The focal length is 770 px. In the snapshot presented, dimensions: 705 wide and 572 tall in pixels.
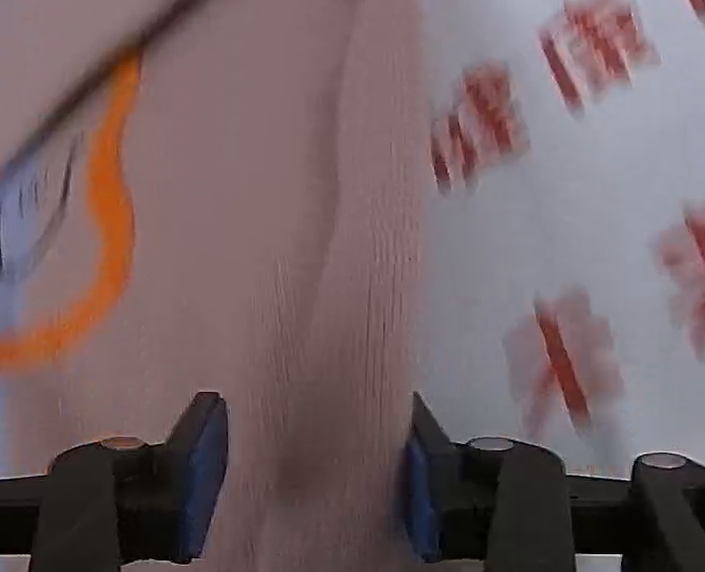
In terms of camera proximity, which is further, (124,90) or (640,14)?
(124,90)

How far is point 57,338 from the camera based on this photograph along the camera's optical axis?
9.89 inches

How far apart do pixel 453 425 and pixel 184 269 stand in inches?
3.77

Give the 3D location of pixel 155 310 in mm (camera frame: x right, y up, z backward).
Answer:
(-57, -7, -222)

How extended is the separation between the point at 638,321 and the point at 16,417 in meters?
0.205

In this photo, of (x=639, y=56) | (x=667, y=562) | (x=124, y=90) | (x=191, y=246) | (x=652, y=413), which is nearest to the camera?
(x=667, y=562)

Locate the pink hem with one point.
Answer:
[303,261]

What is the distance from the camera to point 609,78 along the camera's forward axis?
0.161 m

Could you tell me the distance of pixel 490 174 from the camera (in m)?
0.174

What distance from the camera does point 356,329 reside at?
0.143 metres

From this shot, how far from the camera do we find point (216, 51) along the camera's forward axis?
0.795 ft

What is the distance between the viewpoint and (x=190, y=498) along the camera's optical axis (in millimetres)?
94

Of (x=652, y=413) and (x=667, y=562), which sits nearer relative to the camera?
(x=667, y=562)

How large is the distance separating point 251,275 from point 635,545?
12.4 cm

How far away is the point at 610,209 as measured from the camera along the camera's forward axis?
0.153 meters

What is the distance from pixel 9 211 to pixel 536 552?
0.947 ft

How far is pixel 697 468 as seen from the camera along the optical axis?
0.089 m

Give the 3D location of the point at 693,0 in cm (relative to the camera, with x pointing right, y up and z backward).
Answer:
(7.6, 6.1, -15.1)
